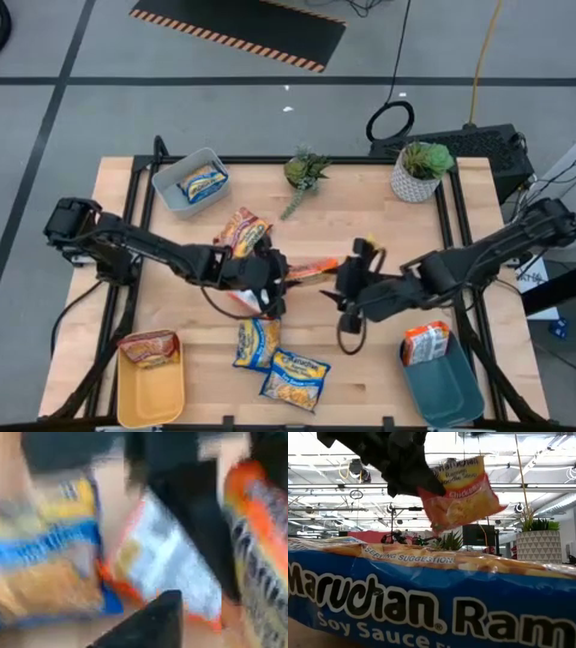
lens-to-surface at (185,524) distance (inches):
8.1
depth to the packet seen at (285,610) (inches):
5.9
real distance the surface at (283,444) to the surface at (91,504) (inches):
7.6
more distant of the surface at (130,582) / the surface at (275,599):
surface at (130,582)
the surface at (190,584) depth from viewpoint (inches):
13.0
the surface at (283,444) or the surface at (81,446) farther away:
surface at (283,444)
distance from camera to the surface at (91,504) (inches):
14.0
